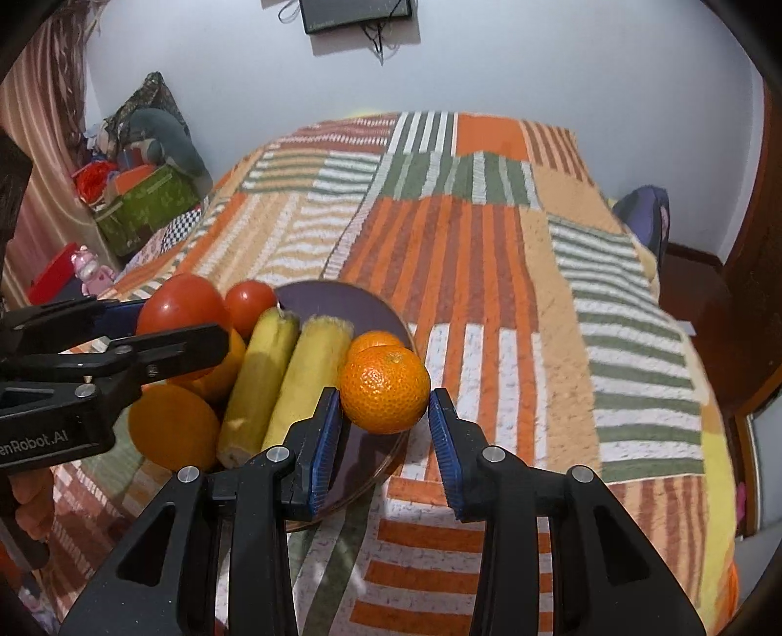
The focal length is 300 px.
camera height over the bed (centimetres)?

About 16.2 cm.

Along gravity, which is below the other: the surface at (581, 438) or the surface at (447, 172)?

The surface at (581, 438).

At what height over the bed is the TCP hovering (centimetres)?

About 4.2 cm.

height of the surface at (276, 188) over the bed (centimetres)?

About 3.1 cm.

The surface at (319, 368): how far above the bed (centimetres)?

About 3.0 cm.

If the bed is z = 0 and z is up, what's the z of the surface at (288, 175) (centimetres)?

About 3.8 cm.

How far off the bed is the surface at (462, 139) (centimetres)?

About 4.2 cm.

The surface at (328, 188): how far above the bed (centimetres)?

About 1.8 cm.

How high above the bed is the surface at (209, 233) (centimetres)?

About 2.4 cm.

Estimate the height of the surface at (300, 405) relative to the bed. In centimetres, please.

About 3.1 cm.

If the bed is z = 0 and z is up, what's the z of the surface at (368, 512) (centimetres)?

About 0.0 cm.

